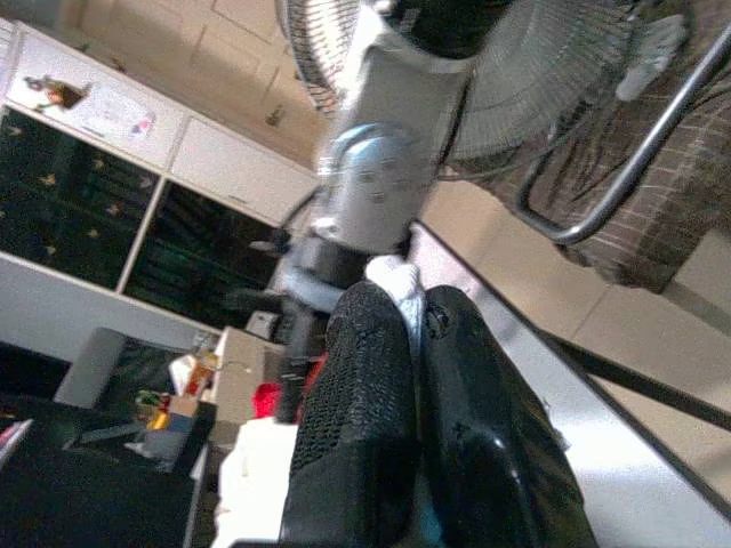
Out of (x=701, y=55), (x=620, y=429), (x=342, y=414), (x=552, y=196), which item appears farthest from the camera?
(x=552, y=196)

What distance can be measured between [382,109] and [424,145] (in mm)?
27

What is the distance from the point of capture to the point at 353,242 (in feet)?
0.782

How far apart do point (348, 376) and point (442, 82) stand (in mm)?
190

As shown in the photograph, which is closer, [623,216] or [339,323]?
[339,323]

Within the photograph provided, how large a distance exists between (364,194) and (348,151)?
0.022m

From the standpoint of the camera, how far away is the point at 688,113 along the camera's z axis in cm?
62.1

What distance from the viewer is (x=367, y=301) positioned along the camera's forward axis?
0.260 feet

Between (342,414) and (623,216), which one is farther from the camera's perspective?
(623,216)

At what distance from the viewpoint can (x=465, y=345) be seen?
0.070 metres

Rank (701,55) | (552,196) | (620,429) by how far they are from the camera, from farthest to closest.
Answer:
(552,196), (701,55), (620,429)

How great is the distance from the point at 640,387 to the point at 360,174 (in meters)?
0.599

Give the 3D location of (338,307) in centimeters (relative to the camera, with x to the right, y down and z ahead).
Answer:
(-0.5, 0.6, 8.3)

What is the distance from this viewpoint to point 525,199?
86.7 centimetres

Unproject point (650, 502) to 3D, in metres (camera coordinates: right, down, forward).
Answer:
(0.107, 0.087, 0.173)

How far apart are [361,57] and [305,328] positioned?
13.9 cm

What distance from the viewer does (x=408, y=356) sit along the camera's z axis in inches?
2.81

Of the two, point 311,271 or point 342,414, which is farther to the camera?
point 311,271

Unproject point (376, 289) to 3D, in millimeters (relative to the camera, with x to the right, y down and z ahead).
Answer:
(1, 3, 85)

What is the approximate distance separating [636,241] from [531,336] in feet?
1.542

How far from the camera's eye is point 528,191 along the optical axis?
2.862 ft

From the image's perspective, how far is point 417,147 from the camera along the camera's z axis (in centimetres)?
22.6

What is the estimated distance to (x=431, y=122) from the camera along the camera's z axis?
8.90 inches
